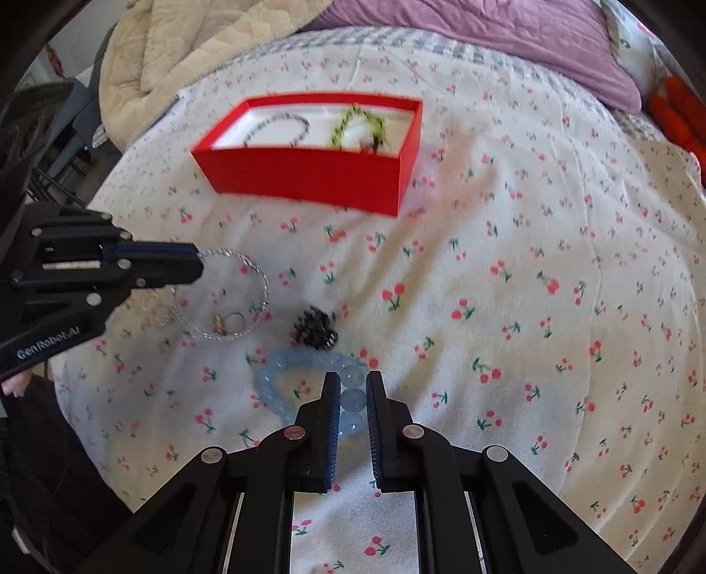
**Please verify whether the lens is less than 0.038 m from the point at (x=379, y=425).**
No

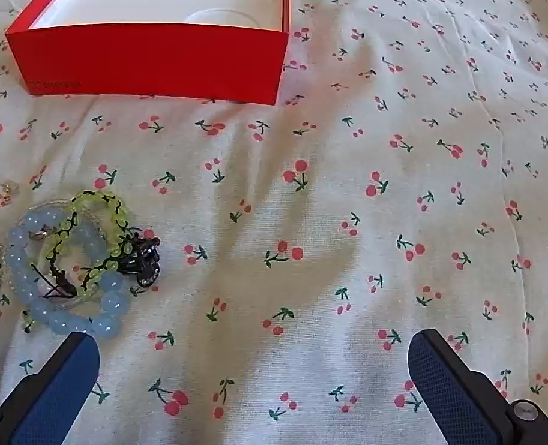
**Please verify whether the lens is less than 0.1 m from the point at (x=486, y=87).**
No

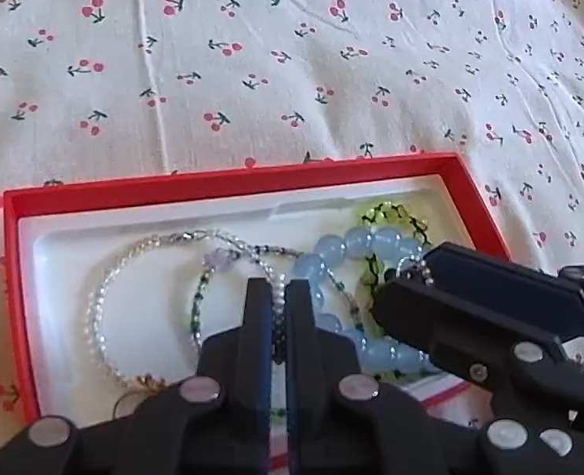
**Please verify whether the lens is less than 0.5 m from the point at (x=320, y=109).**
Yes

